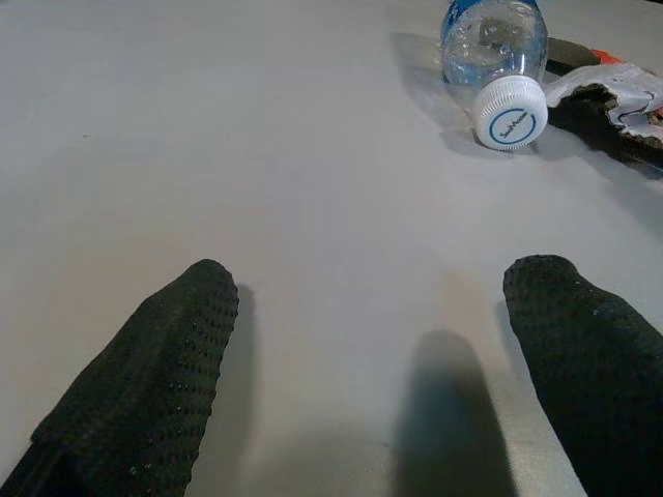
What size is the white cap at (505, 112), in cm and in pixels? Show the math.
Actual size ≈ 2.9 cm
Edge pixels: (474, 121), (545, 103)
Size in the image = √((545 − 474)² + (121 − 103)²) = 73 px
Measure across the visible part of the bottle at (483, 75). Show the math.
Actual size ≈ 5.1 cm
Edge pixels: (442, 75), (542, 75)
Size in the image = 542 − 442 = 100 px
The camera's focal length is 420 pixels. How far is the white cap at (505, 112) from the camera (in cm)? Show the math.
Depth = focal length × actual size / size in the image = 420 × 2.9 / 73 = 16.7 cm
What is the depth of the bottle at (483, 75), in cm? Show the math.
Depth = focal length × actual size / size in the image = 420 × 5.1 / 100 = 21.4 cm
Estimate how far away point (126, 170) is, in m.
0.134
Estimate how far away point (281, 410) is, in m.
0.089
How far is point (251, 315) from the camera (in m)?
0.104
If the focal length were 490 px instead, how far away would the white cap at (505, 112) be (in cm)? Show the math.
Depth = focal length × actual size / size in the image = 490 × 2.9 / 73 = 19.5 cm
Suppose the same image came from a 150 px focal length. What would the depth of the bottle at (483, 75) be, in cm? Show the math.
Depth = focal length × actual size / size in the image = 150 × 5.1 / 100 = 7.7 cm
